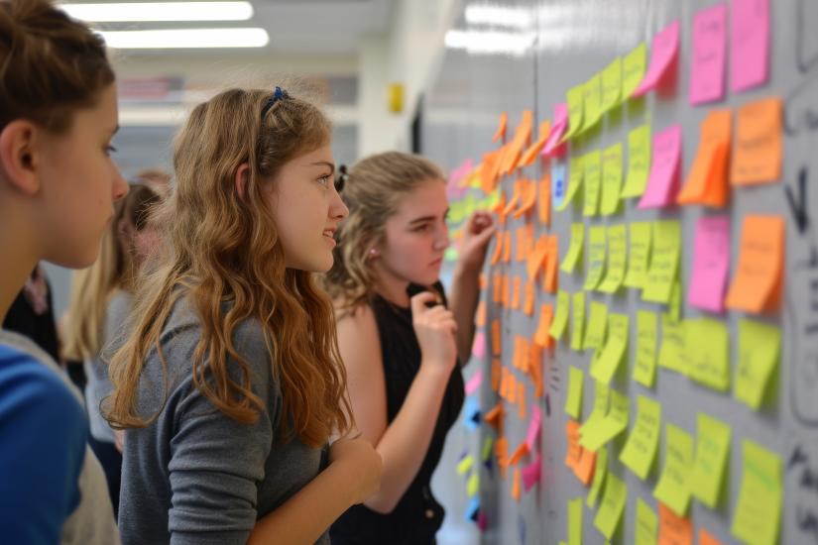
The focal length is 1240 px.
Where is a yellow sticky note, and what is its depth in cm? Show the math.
Pixel: (710, 459)
Endpoints: (707, 505), (712, 417)
Size in pixels = sqrt((712 - 707)^2 + (505 - 417)^2) = 88 px
Real size ≈ 7.6 cm
Depth = focal length * real size / size in pixels = 1240 * 7.6 / 88 = 107.1 cm
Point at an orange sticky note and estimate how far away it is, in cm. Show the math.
Pixel: (759, 266)
Endpoints: (751, 311), (767, 216)
Size in pixels = sqrt((767 - 751)^2 + (311 - 216)^2) = 96 px
Real size ≈ 7.5 cm
Depth = focal length * real size / size in pixels = 1240 * 7.5 / 96 = 96.9 cm
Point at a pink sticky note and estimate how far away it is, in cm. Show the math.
Pixel: (710, 264)
Endpoints: (706, 309), (715, 216)
Size in pixels = sqrt((715 - 706)^2 + (309 - 216)^2) = 93 px
Real size ≈ 7.9 cm
Depth = focal length * real size / size in pixels = 1240 * 7.9 / 93 = 105.3 cm
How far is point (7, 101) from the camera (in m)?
1.028
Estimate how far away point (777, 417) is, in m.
0.952
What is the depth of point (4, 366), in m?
0.963
